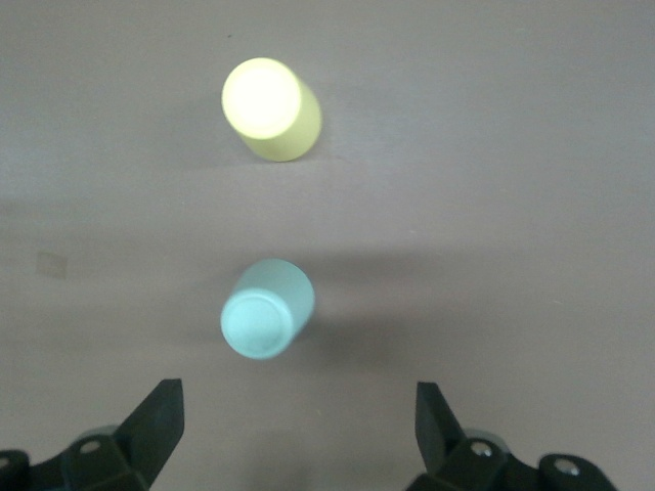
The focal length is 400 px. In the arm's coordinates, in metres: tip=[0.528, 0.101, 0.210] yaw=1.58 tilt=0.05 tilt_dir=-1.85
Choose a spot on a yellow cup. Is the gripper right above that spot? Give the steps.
Yellow cup: pixel (271, 107)
Going straight down, the gripper lands at: (327, 286)
Offset right in the picture: about -0.034 m
Offset up in the picture: about 0.146 m
Picture right, in the arm's axes = (cos(yaw), sin(yaw)) = (cos(1.58), sin(1.58)) = (-0.009, 1.000)
Picture up, in the arm's axes = (-sin(yaw), cos(yaw)) = (-1.000, -0.009)
Move = offset right * picture right + offset up * picture up = -0.034 * (-0.009, 1.000) + 0.146 * (-1.000, -0.009) = (-0.146, -0.035) m
New position = tip + move = (0.528, 0.101) + (-0.146, -0.035) = (0.382, 0.066) m
Distance to move = sqrt((-0.146)^2 + (-0.035)^2) = 0.150 m
Lined up (within 0.02 m)? 0.150 >= 0.02, so no
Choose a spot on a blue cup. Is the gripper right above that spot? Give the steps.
Blue cup: pixel (269, 306)
Going straight down, the gripper lands at: (327, 286)
Offset right in the picture: about -0.039 m
Offset up in the picture: about 0.003 m
Picture right, in the arm's axes = (cos(yaw), sin(yaw)) = (cos(1.58), sin(1.58)) = (-0.009, 1.000)
Picture up, in the arm's axes = (-sin(yaw), cos(yaw)) = (-1.000, -0.009)
Move = offset right * picture right + offset up * picture up = -0.039 * (-0.009, 1.000) + 0.003 * (-1.000, -0.009) = (-0.003, -0.039) m
New position = tip + move = (0.528, 0.101) + (-0.003, -0.039) = (0.525, 0.062) m
Distance to move = sqrt((-0.003)^2 + (-0.039)^2) = 0.039 m
Lined up (within 0.02 m)? 0.039 >= 0.02, so no
